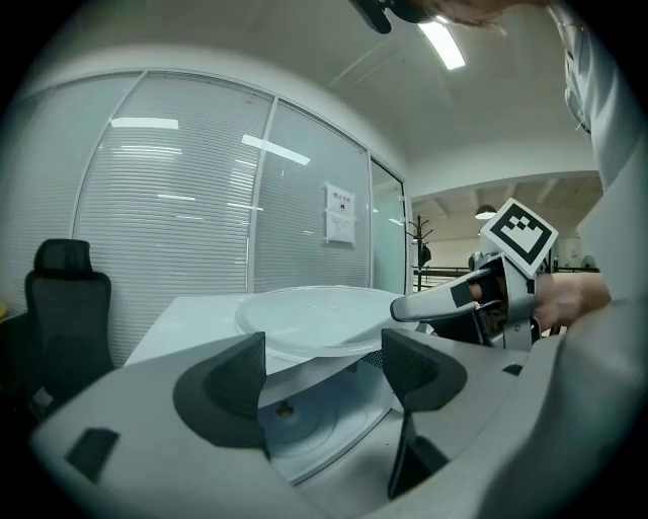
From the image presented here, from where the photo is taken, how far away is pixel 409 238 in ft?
6.28

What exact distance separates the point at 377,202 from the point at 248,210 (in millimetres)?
1299

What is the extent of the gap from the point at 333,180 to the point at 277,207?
53.3 cm

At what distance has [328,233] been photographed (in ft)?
3.60

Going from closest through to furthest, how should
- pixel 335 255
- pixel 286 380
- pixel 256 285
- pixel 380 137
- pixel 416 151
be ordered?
pixel 286 380 → pixel 256 285 → pixel 335 255 → pixel 380 137 → pixel 416 151

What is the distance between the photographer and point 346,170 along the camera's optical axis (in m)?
1.23

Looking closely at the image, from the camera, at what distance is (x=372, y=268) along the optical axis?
4.555 feet

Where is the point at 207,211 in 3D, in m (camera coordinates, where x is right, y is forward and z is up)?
(-0.596, 0.641, 0.236)

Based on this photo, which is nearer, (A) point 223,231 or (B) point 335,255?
(A) point 223,231

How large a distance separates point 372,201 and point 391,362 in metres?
1.53

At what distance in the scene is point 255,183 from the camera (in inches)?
30.99

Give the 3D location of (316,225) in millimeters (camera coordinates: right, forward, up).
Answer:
(-61, 1040, 225)

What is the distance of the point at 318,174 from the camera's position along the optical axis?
104.9 centimetres

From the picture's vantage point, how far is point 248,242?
0.78 meters

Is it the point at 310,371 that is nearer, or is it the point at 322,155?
the point at 310,371

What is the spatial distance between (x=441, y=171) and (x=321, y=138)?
1755mm

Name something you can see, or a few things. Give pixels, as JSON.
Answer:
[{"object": "plate", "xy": [313, 314]}]

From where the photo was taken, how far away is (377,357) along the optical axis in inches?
9.22
